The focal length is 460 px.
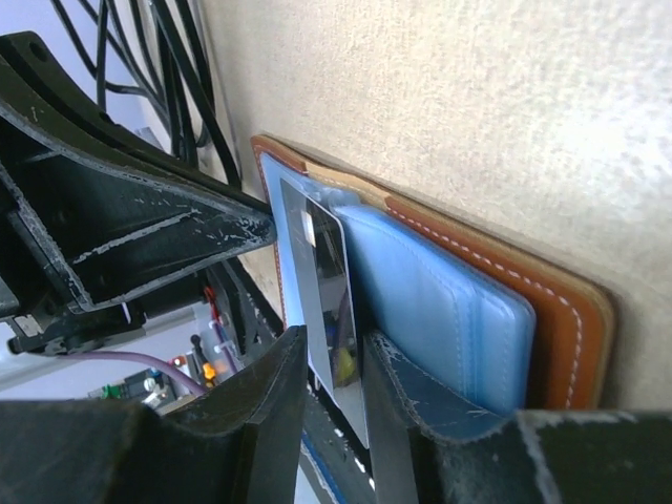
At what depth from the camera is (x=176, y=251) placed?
0.624 ft

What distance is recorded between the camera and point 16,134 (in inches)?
6.12

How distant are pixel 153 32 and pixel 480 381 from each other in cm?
34.6

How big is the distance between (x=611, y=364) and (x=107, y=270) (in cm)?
17.8

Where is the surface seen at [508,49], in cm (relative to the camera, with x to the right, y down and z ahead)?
(2.7, -3.2, 7.2)

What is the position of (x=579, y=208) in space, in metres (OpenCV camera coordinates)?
(0.037, -0.007, 0.069)

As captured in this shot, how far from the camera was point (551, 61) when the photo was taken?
0.066 meters

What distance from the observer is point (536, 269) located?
77 mm

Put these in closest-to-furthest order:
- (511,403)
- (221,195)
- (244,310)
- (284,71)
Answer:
(511,403) → (284,71) → (221,195) → (244,310)

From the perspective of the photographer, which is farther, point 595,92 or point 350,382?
point 350,382

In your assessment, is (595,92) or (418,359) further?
(418,359)

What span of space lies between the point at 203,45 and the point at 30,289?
0.450 feet

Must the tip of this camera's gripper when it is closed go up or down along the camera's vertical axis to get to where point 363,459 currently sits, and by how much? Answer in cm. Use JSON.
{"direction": "down", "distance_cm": 6.7}

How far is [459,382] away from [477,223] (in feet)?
0.112

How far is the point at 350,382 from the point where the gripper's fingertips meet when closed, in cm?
2.3

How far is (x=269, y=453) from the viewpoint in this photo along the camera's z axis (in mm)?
67

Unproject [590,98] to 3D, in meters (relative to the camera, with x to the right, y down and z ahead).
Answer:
(0.035, -0.021, 0.063)

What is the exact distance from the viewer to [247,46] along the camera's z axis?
173mm

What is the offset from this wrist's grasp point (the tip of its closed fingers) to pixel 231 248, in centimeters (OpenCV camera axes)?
(-4.3, -3.0, 4.6)

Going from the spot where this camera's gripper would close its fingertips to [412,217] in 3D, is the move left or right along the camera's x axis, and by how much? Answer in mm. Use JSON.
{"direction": "right", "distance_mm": 19}

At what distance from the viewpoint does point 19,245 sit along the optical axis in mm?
166

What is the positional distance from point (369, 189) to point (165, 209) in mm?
97

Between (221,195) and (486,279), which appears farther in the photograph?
(221,195)

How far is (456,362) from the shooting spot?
0.095 metres

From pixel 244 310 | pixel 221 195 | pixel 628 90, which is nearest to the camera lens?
pixel 628 90

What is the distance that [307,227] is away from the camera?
15.2 cm

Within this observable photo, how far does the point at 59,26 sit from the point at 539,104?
0.607 meters
